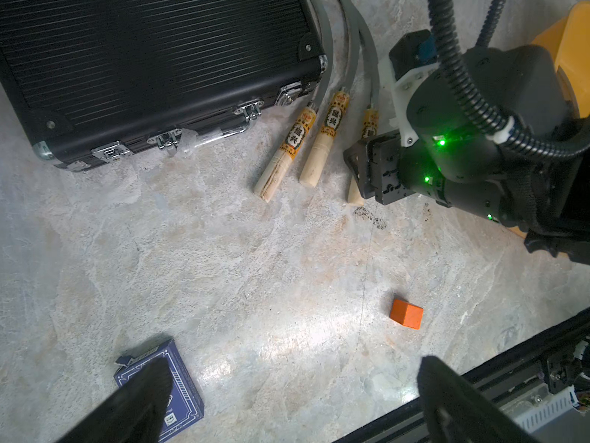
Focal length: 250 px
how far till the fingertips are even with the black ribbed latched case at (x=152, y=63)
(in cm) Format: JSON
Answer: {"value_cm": 21}
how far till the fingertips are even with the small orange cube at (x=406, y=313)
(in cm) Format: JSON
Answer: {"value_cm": 20}
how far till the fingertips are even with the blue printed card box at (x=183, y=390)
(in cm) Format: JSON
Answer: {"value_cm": 11}
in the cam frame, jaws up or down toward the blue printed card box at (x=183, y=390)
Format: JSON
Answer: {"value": "down"}
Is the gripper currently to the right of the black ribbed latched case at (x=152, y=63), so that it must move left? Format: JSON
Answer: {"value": true}
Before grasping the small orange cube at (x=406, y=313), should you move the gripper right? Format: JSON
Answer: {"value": true}
